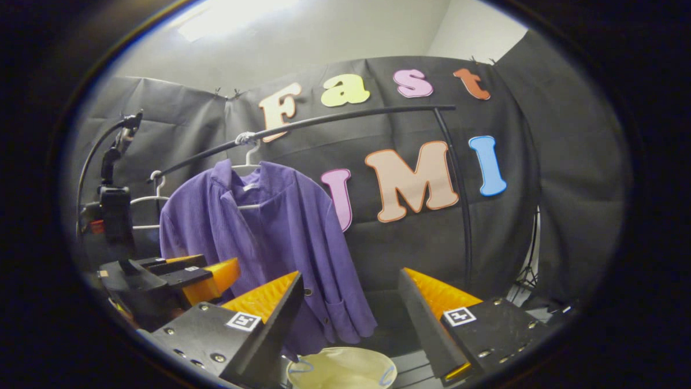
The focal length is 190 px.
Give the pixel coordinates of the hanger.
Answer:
[249,166]

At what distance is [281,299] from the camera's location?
0.316 ft

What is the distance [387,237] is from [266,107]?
93.8cm

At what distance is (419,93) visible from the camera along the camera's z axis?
0.720 m

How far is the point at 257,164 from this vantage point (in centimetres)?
83.2

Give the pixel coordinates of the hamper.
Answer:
[341,373]

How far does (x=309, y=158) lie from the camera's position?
776 millimetres

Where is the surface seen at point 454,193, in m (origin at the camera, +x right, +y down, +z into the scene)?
(0.431, -0.004, 0.645)

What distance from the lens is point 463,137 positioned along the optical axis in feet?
2.127

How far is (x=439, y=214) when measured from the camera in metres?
0.665

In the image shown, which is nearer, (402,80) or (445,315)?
(445,315)

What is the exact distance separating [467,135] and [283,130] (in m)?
0.735

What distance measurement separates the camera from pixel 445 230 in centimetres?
65.4

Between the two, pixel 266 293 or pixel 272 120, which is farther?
pixel 272 120

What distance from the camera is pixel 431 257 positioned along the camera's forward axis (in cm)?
65.7

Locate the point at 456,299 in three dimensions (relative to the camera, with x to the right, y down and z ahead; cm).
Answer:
(6.7, 7.2, 8.0)

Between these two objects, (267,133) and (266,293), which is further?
(267,133)

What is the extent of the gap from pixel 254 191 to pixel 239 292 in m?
0.252

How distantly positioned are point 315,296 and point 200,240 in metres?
0.273
